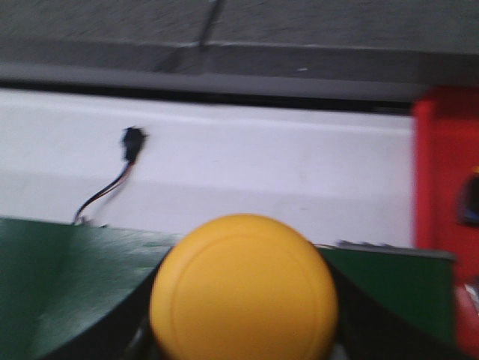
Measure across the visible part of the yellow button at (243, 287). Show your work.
Physical size: about 4.1 cm
Edge pixels: (153, 287), (334, 287)
Apparent size = 334 - 153 = 181 px
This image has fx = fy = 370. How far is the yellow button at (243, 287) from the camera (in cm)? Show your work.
Depth = focal length * physical size / apparent size = 370 * 4.1 / 181 = 8.4 cm
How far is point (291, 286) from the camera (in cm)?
7.8
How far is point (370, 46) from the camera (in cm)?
31.2
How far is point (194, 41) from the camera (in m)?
0.34
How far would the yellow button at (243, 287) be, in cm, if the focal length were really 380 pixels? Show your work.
Depth = focal length * physical size / apparent size = 380 * 4.1 / 181 = 8.6 cm
